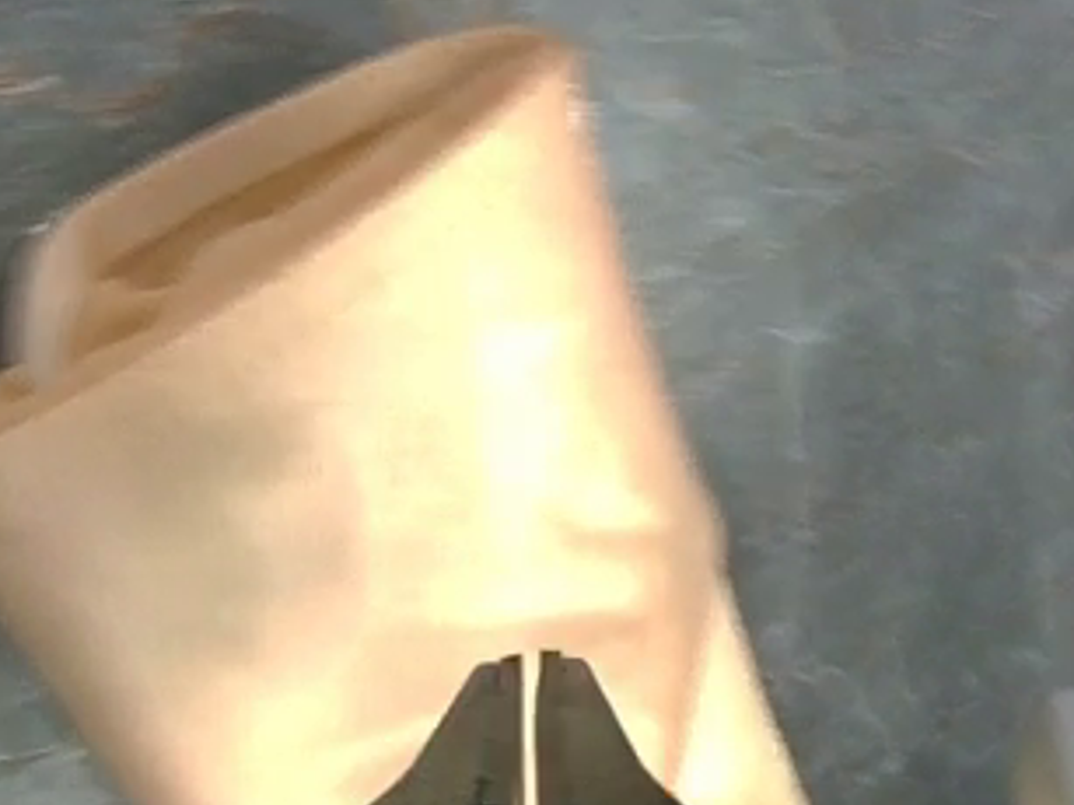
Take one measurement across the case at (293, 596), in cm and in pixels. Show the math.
True size ≈ 9.1 cm
Edge pixels: (46, 677), (695, 466)
Size in pixels = √((695 - 46)² + (677 - 466)²) = 682 px
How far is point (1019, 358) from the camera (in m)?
0.272
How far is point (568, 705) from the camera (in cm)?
13.2
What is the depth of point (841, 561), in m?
0.256
